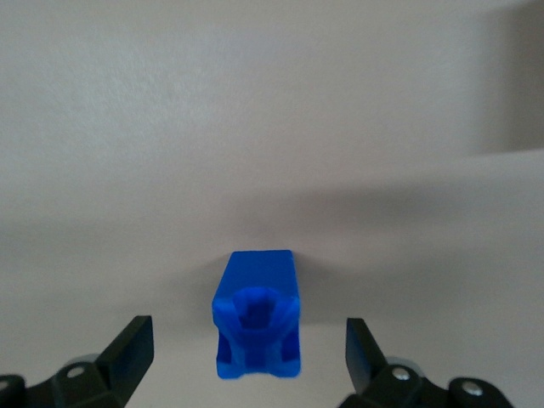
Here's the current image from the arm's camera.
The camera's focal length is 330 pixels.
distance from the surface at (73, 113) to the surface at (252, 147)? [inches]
Roughly 5.0 in.
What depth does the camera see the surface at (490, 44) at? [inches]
Roughly 8.7 in.
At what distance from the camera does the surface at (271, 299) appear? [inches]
Roughly 6.8 in.
